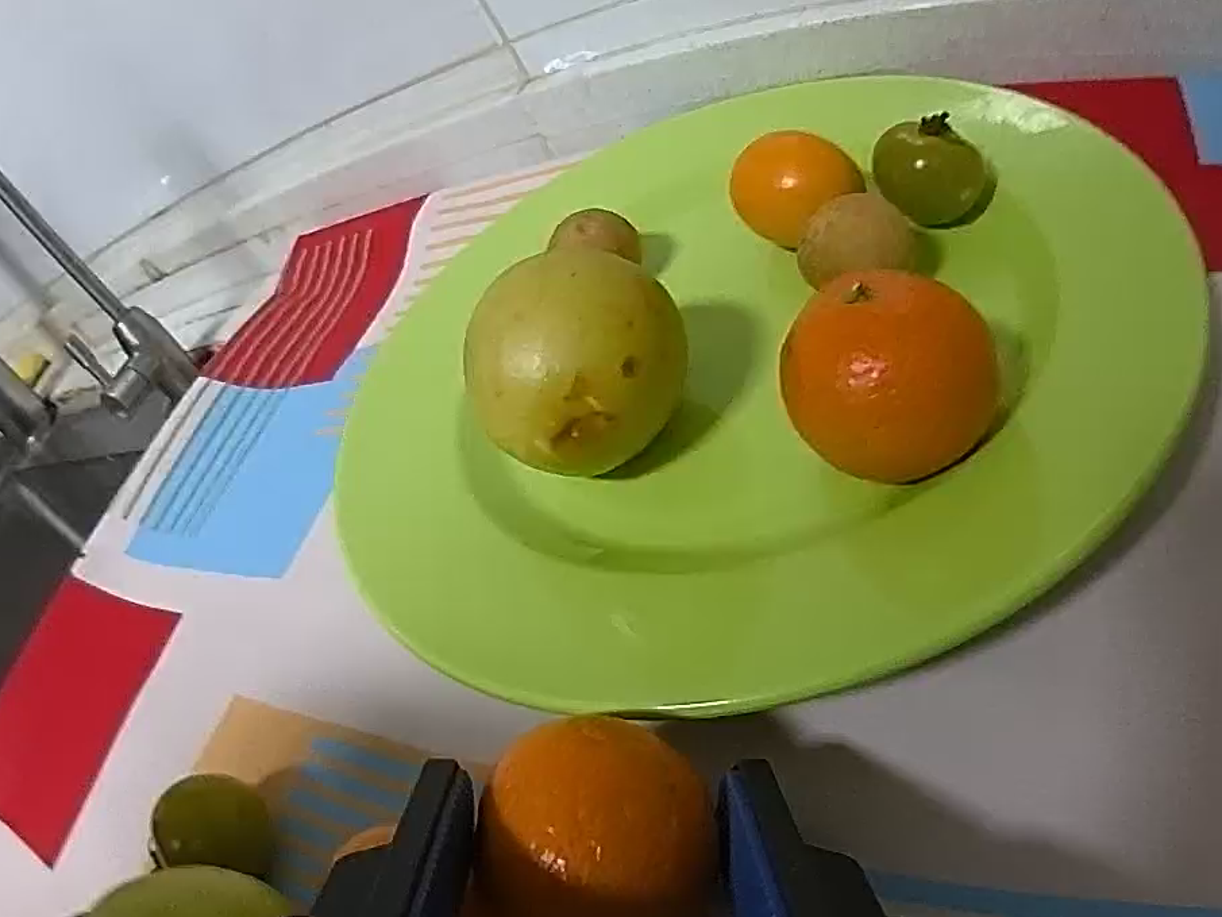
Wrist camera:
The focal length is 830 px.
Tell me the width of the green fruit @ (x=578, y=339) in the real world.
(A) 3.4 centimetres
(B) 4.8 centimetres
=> (B) 4.8 centimetres
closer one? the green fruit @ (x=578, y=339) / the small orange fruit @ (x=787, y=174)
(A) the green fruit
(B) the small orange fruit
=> (A) the green fruit
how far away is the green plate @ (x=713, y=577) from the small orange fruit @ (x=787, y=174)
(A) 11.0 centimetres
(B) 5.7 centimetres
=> (A) 11.0 centimetres
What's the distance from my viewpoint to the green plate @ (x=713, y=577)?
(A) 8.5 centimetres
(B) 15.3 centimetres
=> (B) 15.3 centimetres
